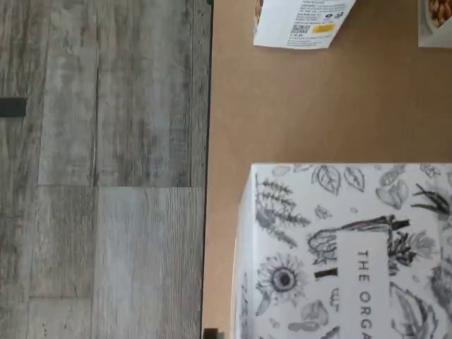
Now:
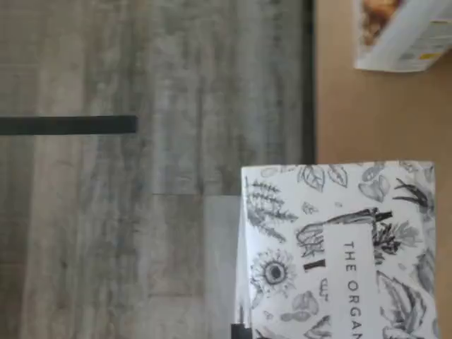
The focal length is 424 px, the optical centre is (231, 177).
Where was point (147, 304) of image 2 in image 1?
[29, 307]
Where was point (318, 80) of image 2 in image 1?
[211, 56]
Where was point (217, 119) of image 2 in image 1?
[116, 101]
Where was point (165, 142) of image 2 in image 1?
[56, 126]
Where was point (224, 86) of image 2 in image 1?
[125, 66]
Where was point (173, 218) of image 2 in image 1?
[61, 212]
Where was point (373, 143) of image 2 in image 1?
[269, 127]
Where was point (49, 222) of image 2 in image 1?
out of view
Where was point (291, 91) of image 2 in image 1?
[199, 73]
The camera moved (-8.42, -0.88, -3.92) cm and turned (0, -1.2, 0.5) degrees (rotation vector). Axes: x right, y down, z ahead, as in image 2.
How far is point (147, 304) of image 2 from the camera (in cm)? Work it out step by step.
In image 1: (29, 307)
Lens distortion: small
Corrected for the turn = (29, 307) rotated by (0, 1.2, -0.5) degrees = (41, 307)
Shift in x = 41 - 147 = -106 px
Pixels from centre = 41 - 231 = -190 px
Depth = (focal length × move right - pixels from centre × move ahead) / shift = (424 × (-8.42) - (-190) × (-3.92)) / (-106) = (-3570.08 - 744.8) / (-106) = -4314.88 / (-106) = 40.7 cm
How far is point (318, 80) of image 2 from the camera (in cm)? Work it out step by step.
In image 1: (211, 56)
Lens distortion: small
Corrected for the turn = (211, 56) rotated by (0, 1.2, -0.5) degrees = (219, 56)
Shift in x = 219 - 318 = -99 px
Pixels from centre = 219 - 231 = -12 px
Depth = (focal length × move right - pixels from centre × move ahead) / shift = (424 × (-8.42) - (-12) × (-3.92)) / (-99) = (-3570.08 - 47.04) / (-99) = -3617.12 / (-99) = 36.5 cm
